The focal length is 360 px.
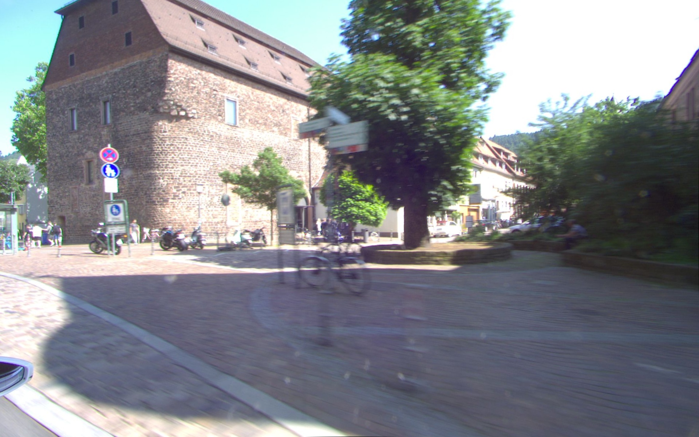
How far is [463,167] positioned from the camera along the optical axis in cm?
1248

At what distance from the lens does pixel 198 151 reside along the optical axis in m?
28.6

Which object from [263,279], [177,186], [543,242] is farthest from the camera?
[177,186]

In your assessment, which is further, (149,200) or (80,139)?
(80,139)

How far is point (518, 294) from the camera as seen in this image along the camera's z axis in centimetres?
652

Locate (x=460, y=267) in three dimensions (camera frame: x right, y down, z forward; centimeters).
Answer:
(324, 119, 1048)

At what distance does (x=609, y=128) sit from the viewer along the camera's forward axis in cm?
944

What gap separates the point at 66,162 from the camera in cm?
3312

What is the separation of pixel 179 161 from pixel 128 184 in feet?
17.0

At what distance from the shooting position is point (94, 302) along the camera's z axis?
21.9 feet

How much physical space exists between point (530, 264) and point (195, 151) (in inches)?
1025

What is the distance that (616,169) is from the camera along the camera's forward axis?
30.7 ft

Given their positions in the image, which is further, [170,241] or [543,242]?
[170,241]

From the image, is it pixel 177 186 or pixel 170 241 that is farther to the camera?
pixel 177 186

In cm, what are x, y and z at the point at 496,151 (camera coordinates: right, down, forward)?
(2667, -1294, 6522)

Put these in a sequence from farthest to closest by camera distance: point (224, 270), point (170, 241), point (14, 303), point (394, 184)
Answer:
point (170, 241) > point (394, 184) > point (224, 270) > point (14, 303)

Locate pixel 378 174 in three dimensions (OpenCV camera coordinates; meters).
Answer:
(1.00, -1.71, 12.53)

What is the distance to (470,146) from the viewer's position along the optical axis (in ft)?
38.5

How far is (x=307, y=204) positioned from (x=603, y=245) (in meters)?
30.1

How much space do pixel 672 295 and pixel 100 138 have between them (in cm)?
3743

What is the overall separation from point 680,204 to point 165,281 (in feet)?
41.7

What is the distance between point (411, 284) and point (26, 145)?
64.2 meters

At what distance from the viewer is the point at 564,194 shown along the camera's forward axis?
16.4 metres
